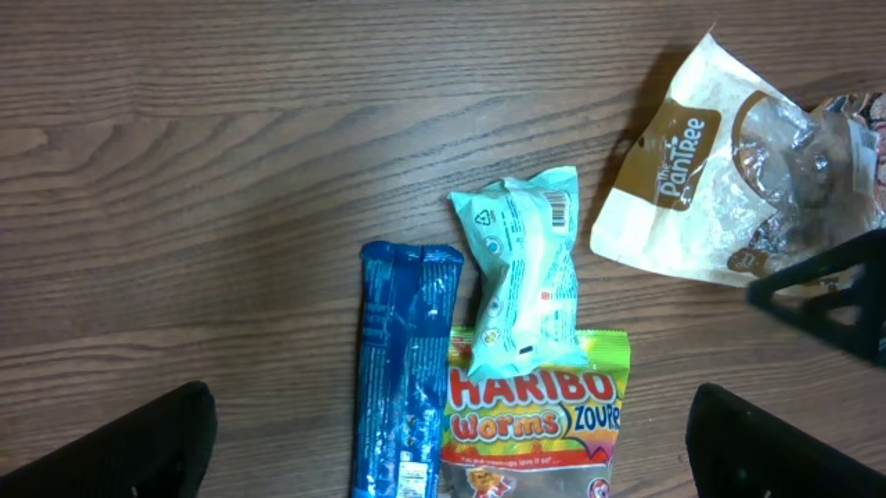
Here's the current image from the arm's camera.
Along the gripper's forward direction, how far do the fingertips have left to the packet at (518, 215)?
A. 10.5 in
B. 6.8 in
B.
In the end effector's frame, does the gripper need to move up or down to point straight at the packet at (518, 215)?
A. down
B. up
A.
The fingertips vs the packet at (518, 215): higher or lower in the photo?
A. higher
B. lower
B.
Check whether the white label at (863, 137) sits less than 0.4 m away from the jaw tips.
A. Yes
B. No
A.
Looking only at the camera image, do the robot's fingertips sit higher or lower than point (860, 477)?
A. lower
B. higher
B.
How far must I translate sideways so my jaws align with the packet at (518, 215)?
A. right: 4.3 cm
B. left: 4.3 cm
A.
